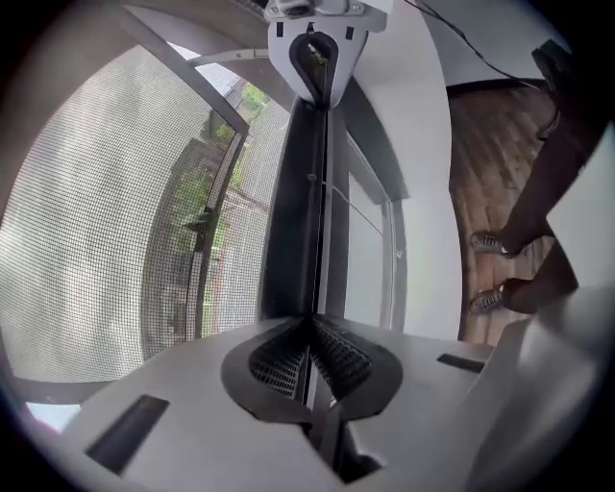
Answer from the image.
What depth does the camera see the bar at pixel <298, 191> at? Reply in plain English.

The camera is separated from the bar at pixel <298, 191> by 12.2 cm.

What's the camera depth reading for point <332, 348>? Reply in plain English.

Seen from the camera, point <332, 348> lies at a depth of 7.9 cm.

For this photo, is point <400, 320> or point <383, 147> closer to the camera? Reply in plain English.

Between point <383, 147> and point <400, 320>, the nearer to the camera turns out to be point <383, 147>.

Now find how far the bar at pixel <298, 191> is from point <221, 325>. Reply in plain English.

Point <221, 325> and the bar at pixel <298, 191> sit about 39.9 cm from each other.

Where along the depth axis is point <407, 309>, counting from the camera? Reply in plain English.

Point <407, 309> is at a depth of 68.8 cm.

